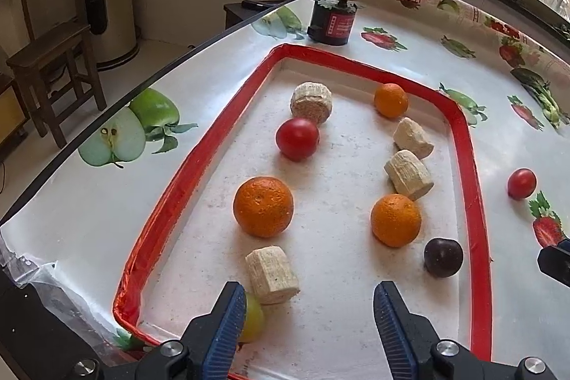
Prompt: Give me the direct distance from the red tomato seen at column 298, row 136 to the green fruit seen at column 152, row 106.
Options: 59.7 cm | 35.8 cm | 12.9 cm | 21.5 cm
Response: 12.9 cm

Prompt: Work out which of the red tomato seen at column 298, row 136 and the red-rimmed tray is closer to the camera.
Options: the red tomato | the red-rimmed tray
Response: the red-rimmed tray

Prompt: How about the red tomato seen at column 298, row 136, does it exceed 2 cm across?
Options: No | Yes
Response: Yes

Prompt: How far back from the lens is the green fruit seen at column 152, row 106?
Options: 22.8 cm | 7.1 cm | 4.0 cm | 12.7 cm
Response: 22.8 cm

